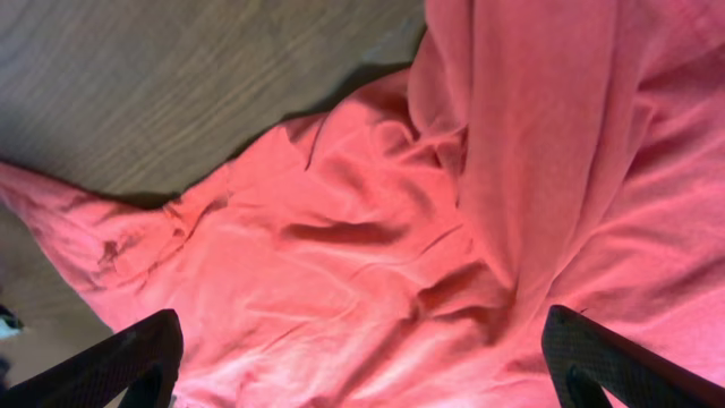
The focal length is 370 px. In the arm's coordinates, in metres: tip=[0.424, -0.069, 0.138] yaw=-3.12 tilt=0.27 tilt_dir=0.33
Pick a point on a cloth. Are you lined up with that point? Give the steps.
Cloth: pixel (500, 190)
Going straight down, the gripper lands at: (423, 145)
Offset right in the picture ≈ 0.048 m
Offset up in the picture ≈ -0.022 m
Picture right, in the arm's axes = (cos(yaw), sin(yaw)) = (cos(-3.12), sin(-3.12)) = (-1.000, -0.022)
Picture up, in the arm's axes = (-sin(yaw), cos(yaw)) = (0.022, -1.000)
Move = offset right × picture right + offset up × picture up = 0.048 × (-1.000, -0.022) + (-0.022) × (0.022, -1.000) = (-0.048, 0.021) m
New position = tip + move = (0.424, -0.069) + (-0.048, 0.021) = (0.376, -0.048) m
Length of the move = √((-0.048)² + 0.021²) = 0.052 m
Lined up (within 0.02 m)? 0.052 ≥ 0.02, so no
